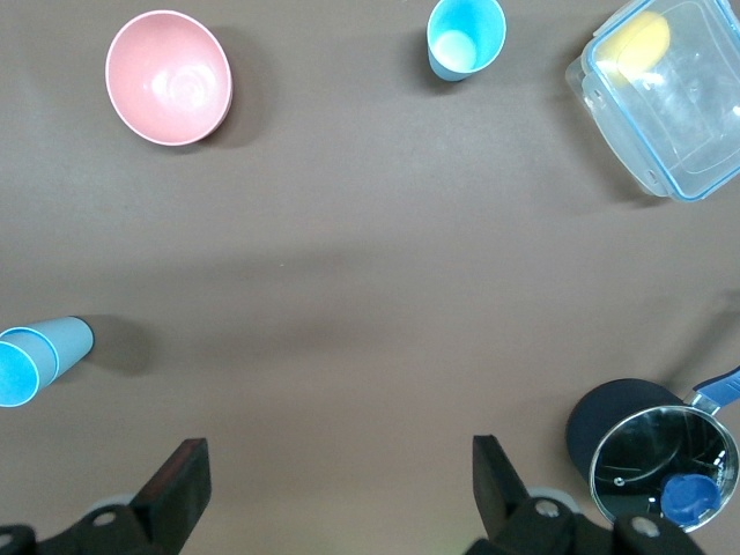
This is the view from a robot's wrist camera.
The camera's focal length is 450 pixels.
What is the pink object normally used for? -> Holding food
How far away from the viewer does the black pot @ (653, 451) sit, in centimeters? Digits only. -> 57.6
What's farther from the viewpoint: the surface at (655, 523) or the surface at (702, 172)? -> surface at (702, 172)
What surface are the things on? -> A plain grey-brown surface
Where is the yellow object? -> The yellow object is inside the clear container with the blue rim.
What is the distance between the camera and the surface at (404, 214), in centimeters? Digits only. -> 54.7
